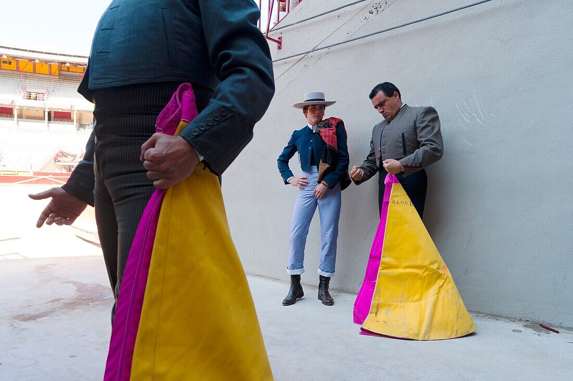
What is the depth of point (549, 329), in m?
2.69
